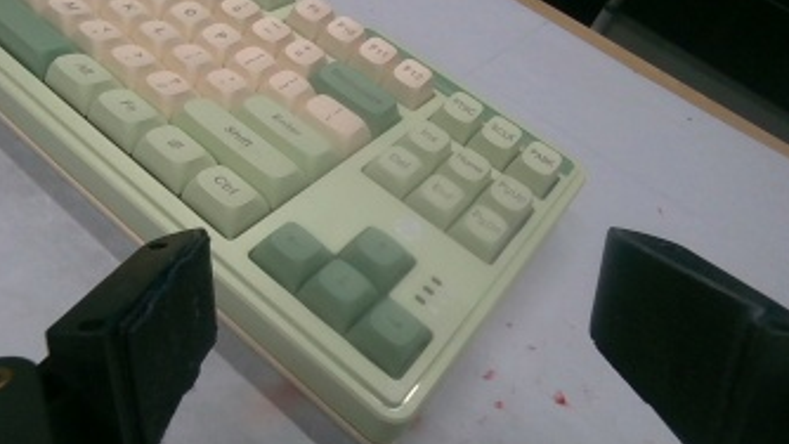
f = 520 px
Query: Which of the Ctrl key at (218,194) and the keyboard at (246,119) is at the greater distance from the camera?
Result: The keyboard, I'd say.
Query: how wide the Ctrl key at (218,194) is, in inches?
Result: About 0.9 in, judging by the image.
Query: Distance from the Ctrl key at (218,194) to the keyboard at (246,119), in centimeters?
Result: Roughly 4.1 cm.
